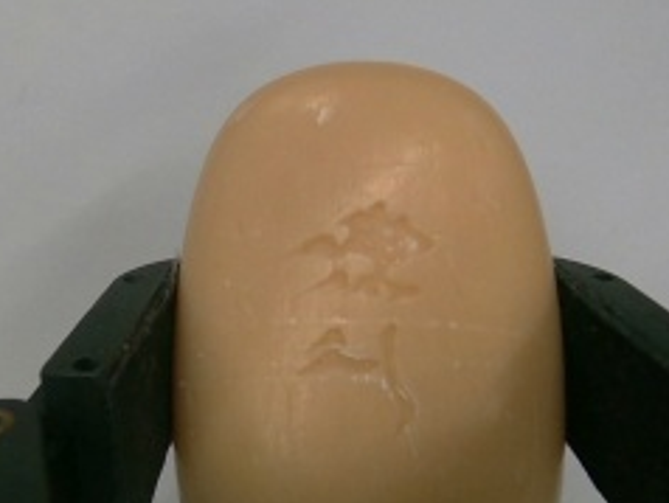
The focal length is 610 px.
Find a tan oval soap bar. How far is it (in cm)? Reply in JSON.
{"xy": [372, 386], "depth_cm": 7.3}
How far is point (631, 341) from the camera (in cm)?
7.3
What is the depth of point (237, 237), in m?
0.082
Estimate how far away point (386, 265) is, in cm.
7.7
